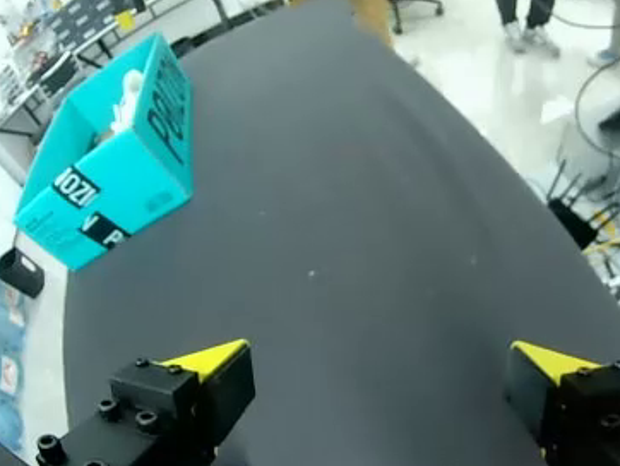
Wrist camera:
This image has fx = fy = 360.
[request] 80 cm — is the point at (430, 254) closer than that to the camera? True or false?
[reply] True.
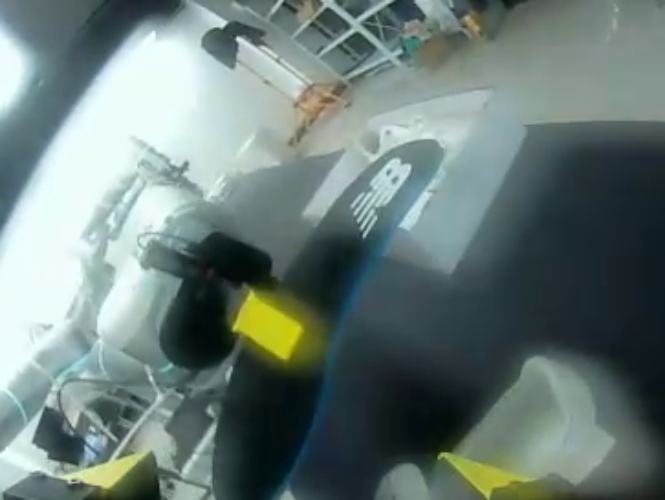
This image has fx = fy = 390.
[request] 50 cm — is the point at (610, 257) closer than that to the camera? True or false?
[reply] True.
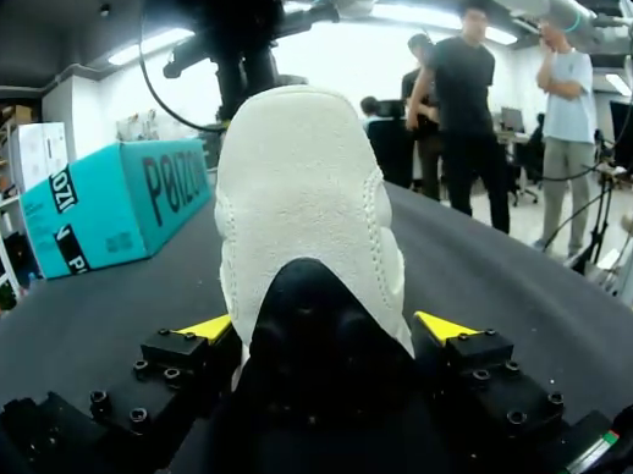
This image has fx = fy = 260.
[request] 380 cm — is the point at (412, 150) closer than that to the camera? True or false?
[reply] True.
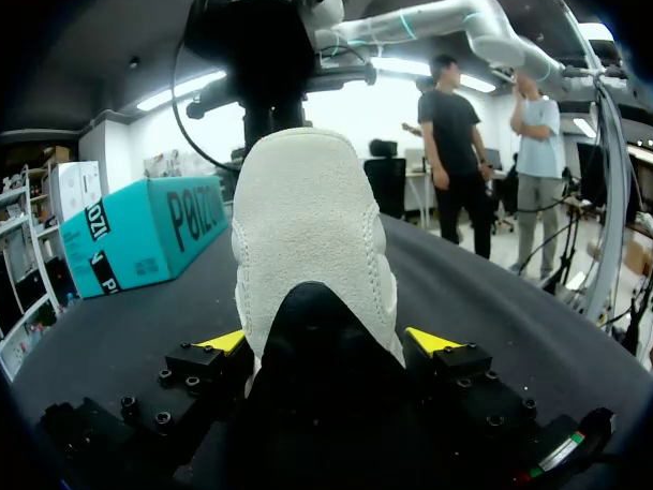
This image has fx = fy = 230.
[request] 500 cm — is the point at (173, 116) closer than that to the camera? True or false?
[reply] True.
